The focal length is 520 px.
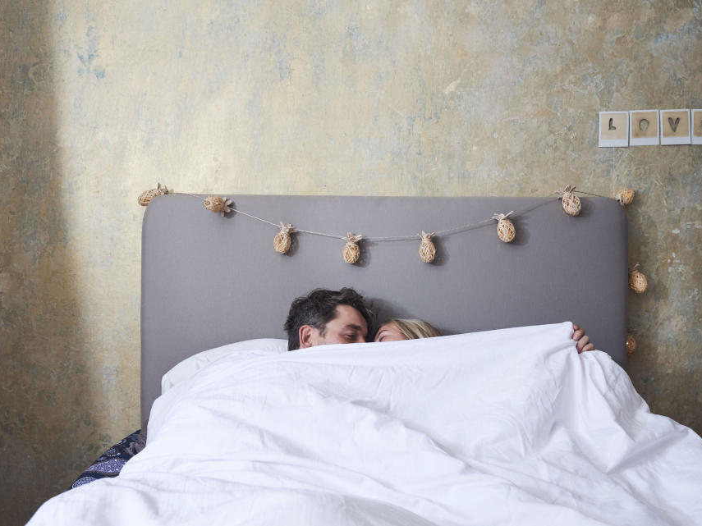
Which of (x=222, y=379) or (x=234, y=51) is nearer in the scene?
(x=222, y=379)

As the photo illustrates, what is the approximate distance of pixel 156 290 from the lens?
1.64 meters

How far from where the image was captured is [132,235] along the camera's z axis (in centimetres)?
180

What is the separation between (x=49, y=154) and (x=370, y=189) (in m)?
1.13

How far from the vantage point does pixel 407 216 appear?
165 cm

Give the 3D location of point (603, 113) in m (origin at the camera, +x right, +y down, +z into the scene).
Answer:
(0.85, -0.51, 1.77)

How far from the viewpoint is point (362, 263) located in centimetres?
165

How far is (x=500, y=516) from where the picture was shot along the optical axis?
0.84 metres

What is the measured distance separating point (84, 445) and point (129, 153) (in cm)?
106

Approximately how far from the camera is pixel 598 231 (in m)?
1.65

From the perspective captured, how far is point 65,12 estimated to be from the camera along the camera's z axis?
1780 millimetres

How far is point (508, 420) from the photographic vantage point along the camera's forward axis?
1102 mm

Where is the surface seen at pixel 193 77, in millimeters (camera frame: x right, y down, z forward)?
(-546, -642, 1779)

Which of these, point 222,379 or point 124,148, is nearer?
point 222,379

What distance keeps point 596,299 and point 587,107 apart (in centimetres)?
66

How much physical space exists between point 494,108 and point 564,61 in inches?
11.0

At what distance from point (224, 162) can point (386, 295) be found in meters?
0.73

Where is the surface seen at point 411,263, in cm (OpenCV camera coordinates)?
(19, 0, 164)

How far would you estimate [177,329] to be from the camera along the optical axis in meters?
1.64

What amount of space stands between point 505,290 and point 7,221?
5.64 feet
